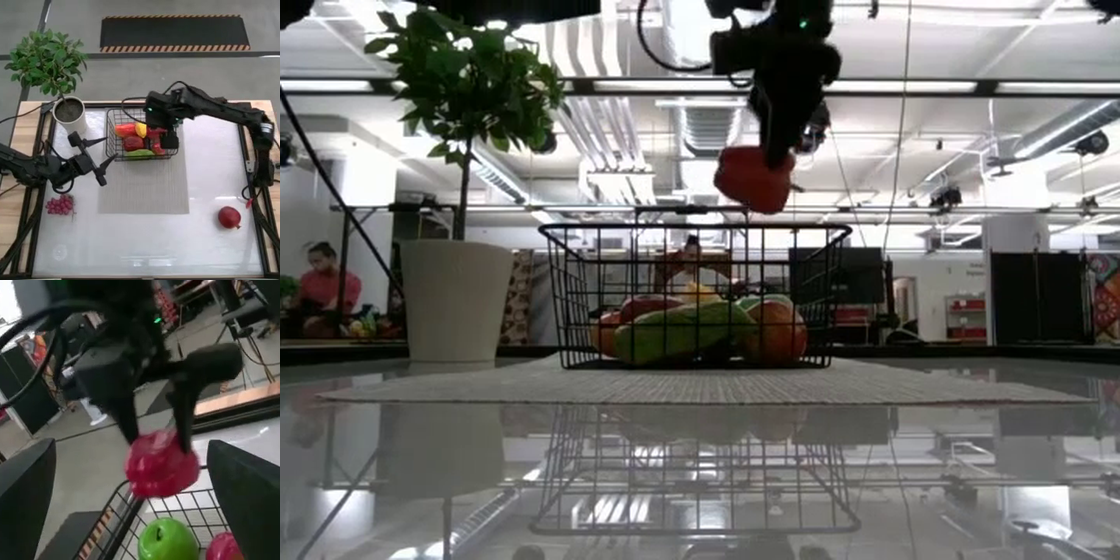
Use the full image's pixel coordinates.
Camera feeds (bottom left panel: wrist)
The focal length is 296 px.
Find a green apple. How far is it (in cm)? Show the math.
Position in the image: (163, 538)
Edges: (138, 538), (196, 538)
Size in the image = 196 − 138 = 58 px
Real size ≈ 8.0 cm
Distance from the camera = focal length × real size ÷ size in the image = 296 × 8.0 ÷ 58 = 40.8 cm
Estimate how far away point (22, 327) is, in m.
0.25
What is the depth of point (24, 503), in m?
0.07
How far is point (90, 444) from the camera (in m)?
3.61
